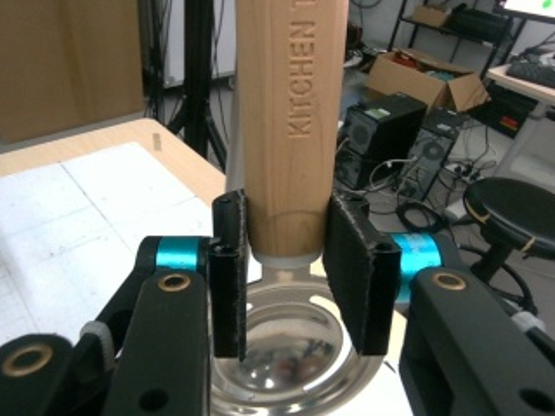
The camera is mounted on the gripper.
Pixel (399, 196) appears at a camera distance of 1.79 metres.
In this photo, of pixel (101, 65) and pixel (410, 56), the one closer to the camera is pixel (101, 65).
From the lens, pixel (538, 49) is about 1.63 metres away.
